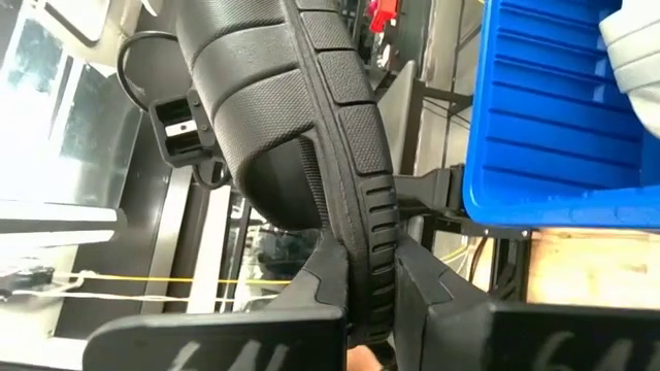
Of the point at (471, 157) and the point at (408, 129), the one nearer the lens is the point at (471, 157).
From the viewpoint of this photo, the light slide at pixel (630, 37) is 29.8 cm away.
The point at (583, 131) and the light slide at pixel (630, 37) sit about 10.5 cm from each other.
From the look of it, the point at (583, 131) is 37.3 cm from the camera.
Subtracting the depth of the point at (79, 231) from that of the point at (76, 76) gives 36.4 cm.
Measured in 3D, the distance from the point at (408, 129) to the point at (79, 231) is 186.3 cm.
Looking through the camera, the point at (89, 173) is about 258.7 cm away.
The camera is separated from the point at (586, 258) by 43.3 cm.
